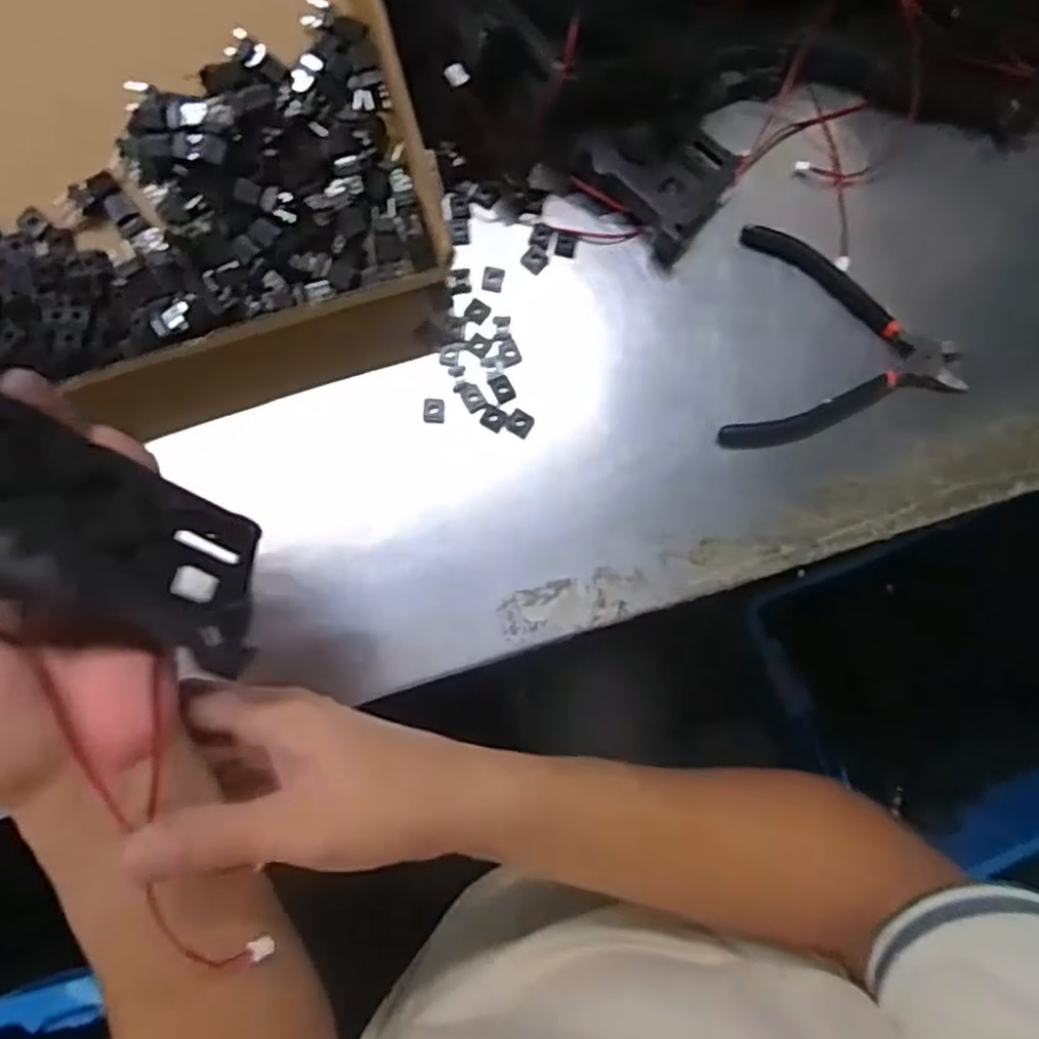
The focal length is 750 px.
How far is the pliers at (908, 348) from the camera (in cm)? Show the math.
Opposite edges: (741, 230), (966, 390)
Actual size across the line of sight ≈ 15.6 cm
Apparent size = √((966 - 741)² + (390 - 230)²) = 276 px
Distance = focal length · actual size / apparent size = 750 · 15.6 / 276 = 42.4 cm
